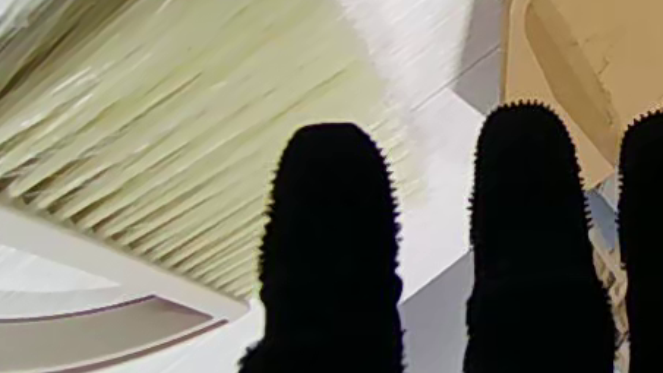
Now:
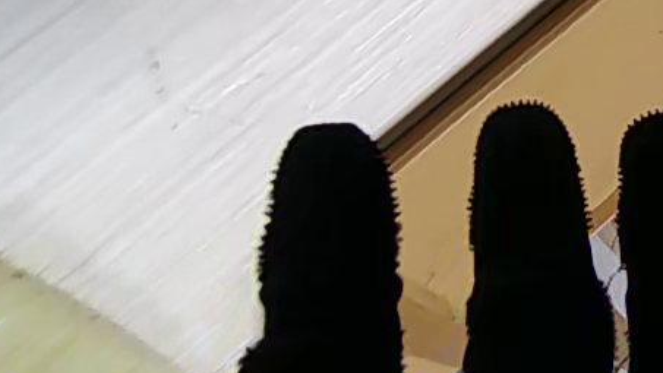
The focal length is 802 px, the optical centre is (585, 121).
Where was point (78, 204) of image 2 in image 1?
out of view
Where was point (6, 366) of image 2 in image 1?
[244, 29]
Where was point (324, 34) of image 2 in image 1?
out of view
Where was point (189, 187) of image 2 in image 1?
out of view
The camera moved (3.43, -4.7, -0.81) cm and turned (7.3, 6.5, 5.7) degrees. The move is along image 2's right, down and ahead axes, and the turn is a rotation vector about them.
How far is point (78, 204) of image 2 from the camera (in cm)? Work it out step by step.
In image 1: out of view, so can't triangulate
Estimated depth: about 17.3 cm
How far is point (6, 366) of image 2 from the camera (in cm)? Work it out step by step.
In image 1: (244, 29)
Lens distortion: too large to triangulate
Estimated depth: about 18.6 cm
